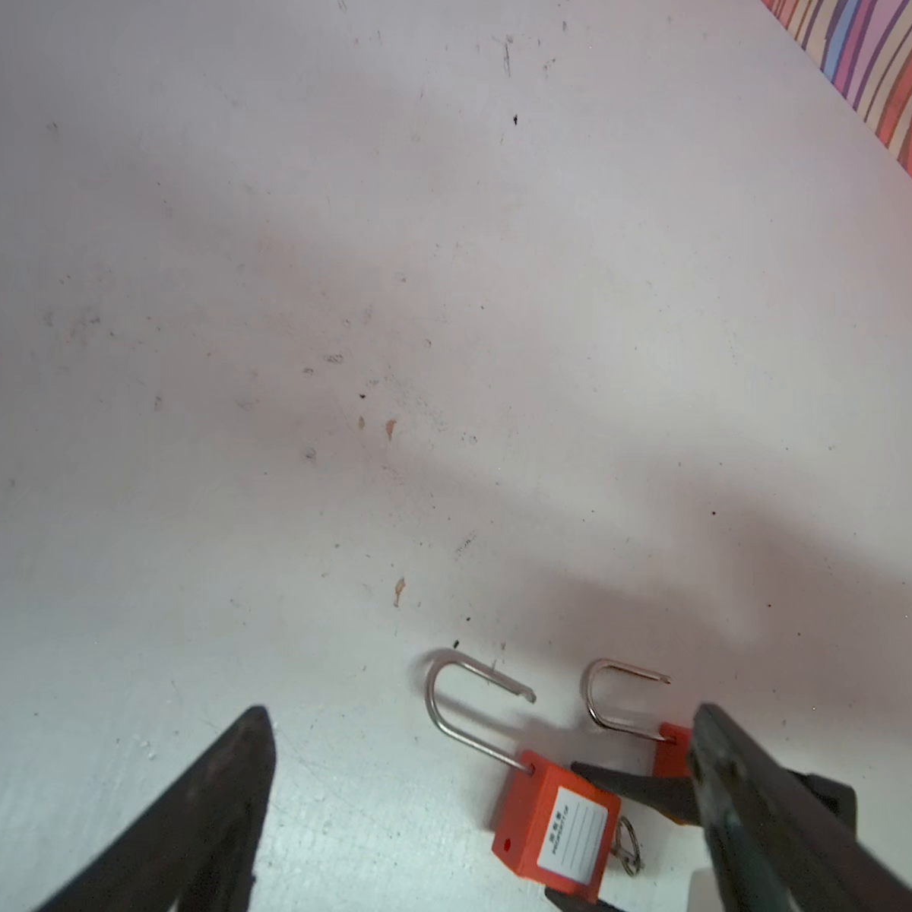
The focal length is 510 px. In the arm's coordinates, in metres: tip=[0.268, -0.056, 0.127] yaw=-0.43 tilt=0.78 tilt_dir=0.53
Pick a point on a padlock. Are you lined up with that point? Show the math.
Padlock: pixel (560, 815)
Where the gripper would land if it went straight down: (322, 632)
Error right in the image ≈ 0.092 m
Error up in the image ≈ -0.071 m
Image right, in the arm's axes = (cos(yaw), sin(yaw)) = (cos(-0.43), sin(-0.43)) = (0.909, -0.417)
Image up, in the arm's axes = (-sin(yaw), cos(yaw)) = (0.417, 0.909)
Move = error right × image right + error up × image up = 0.092 × (0.909, -0.417) + (-0.071) × (0.417, 0.909) = (0.054, -0.103) m
Target = tip + move = (0.268, -0.056) + (0.054, -0.103) = (0.322, -0.159) m
Distance to move = √(0.054² + (-0.103)²) = 0.116 m
Lined up (within 0.02 m)? 0.116 ≥ 0.02, so no
